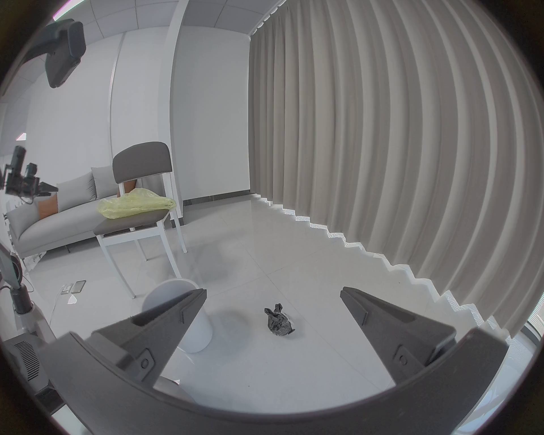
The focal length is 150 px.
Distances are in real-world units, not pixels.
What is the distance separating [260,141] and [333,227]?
155.0 centimetres

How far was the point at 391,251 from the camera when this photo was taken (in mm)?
800

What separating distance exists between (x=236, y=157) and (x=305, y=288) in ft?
7.118

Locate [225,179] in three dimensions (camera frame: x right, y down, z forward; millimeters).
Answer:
(-740, -611, 2254)

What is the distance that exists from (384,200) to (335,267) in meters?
0.531

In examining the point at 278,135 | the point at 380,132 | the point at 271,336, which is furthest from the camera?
the point at 278,135

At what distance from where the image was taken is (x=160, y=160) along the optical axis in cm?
72.8

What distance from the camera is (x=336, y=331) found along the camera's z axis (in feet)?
1.626

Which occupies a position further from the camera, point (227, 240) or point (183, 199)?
point (183, 199)

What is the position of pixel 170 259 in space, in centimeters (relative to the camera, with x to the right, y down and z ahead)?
(-50.8, 21.0, 63.1)

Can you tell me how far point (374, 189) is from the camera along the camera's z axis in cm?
85.7

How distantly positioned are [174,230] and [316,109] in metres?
1.772

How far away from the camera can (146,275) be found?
75.7cm

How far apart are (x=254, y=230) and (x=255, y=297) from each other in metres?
0.744

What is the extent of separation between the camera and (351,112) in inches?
33.20

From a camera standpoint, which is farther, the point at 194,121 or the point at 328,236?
the point at 194,121

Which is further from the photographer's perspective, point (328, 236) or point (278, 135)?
point (278, 135)

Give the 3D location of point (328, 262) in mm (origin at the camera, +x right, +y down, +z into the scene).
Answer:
(378, 295, 923)

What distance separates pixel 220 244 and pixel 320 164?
107.7cm

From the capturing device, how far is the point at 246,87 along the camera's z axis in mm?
1914

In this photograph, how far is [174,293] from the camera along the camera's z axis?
0.481 meters

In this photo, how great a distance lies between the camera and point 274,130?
1.586 metres

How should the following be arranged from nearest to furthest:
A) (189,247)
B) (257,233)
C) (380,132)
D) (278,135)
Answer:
(380,132) < (189,247) < (257,233) < (278,135)
